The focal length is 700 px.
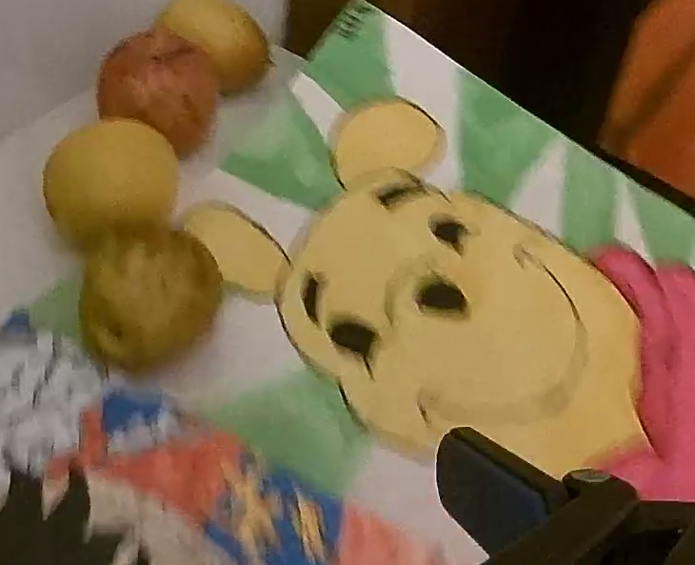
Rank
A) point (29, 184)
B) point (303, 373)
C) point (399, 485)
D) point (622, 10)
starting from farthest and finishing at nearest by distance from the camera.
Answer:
point (622, 10), point (29, 184), point (303, 373), point (399, 485)

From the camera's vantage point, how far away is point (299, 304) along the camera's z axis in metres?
0.295

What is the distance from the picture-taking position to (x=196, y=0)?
0.363 metres

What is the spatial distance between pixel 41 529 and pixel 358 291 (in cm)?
16.1

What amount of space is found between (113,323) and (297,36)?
0.245 meters

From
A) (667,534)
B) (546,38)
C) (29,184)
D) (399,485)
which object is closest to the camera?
(667,534)

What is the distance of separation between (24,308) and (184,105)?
12.1 cm

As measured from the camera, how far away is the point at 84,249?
29.4 centimetres

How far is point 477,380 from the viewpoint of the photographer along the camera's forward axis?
10.98 inches

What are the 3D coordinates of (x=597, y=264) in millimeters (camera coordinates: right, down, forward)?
(121, -8, 329)

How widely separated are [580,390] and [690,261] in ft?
0.365

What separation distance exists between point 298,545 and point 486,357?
0.385 feet

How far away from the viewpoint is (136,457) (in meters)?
0.226

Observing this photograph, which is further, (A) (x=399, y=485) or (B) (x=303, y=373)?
(B) (x=303, y=373)

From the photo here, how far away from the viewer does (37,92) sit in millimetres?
347

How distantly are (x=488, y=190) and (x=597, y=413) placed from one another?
0.416ft

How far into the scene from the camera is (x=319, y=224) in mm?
327

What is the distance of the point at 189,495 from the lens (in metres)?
0.218

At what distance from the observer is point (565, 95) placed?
0.567 meters

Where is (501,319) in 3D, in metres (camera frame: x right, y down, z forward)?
(0.067, 0.016, 0.302)

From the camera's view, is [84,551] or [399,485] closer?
[84,551]

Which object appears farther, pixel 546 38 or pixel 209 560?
pixel 546 38

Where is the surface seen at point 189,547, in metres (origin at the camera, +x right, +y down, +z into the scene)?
(-0.047, 0.084, 0.209)
